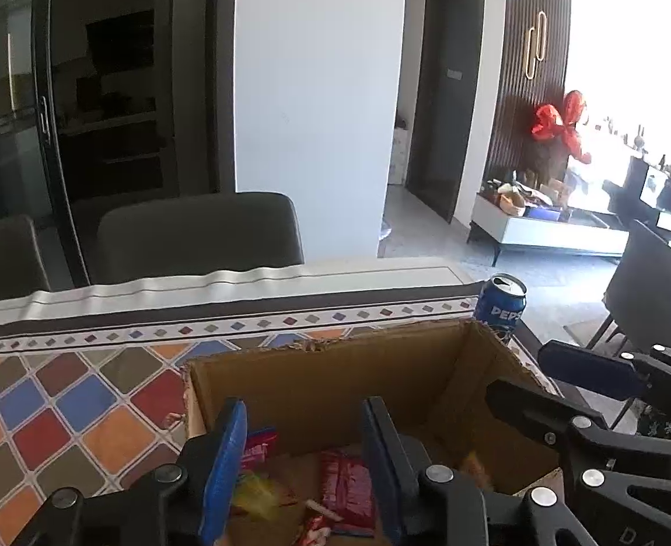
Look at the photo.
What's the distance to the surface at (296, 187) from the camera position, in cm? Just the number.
132.1
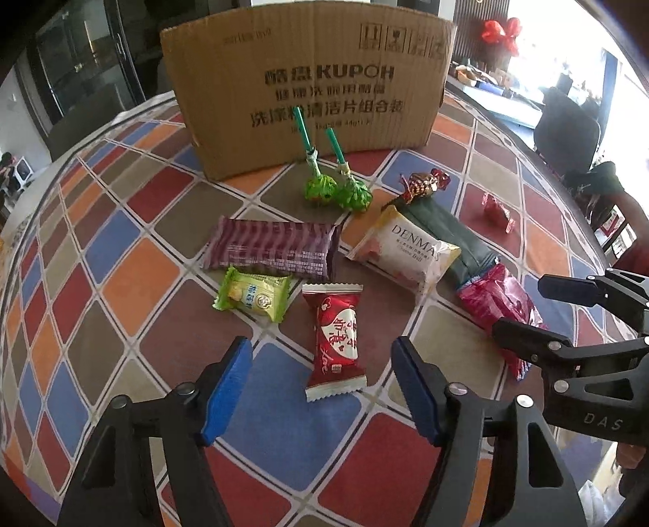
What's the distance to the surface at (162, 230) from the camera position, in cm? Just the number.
18.3
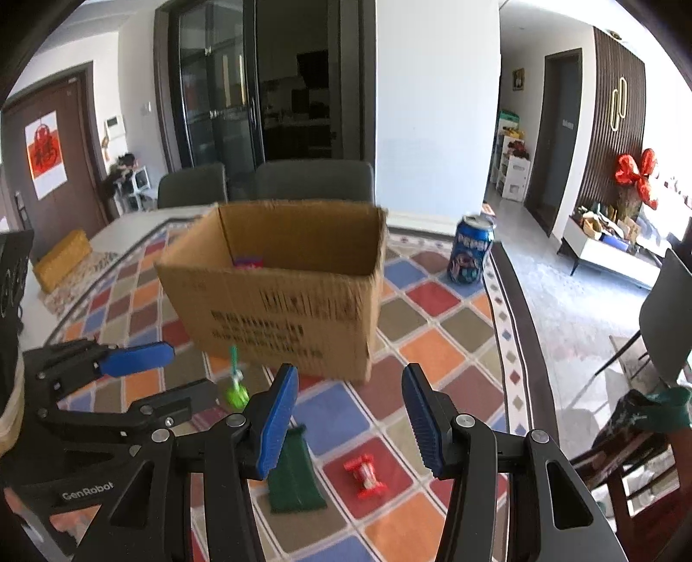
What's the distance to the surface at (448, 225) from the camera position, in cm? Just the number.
59.2
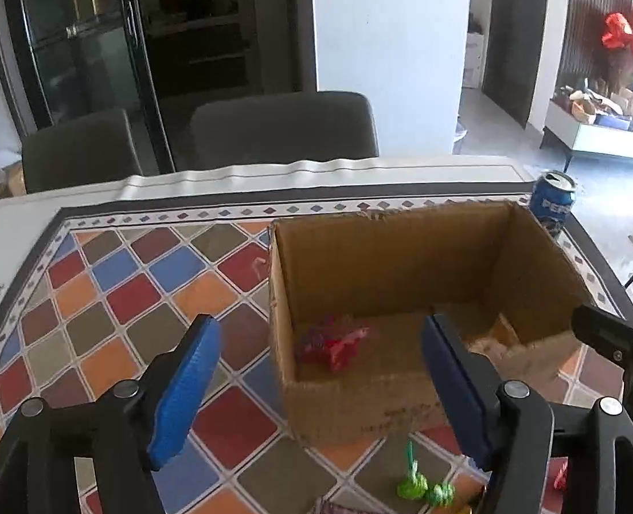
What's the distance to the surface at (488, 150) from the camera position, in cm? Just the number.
211.6
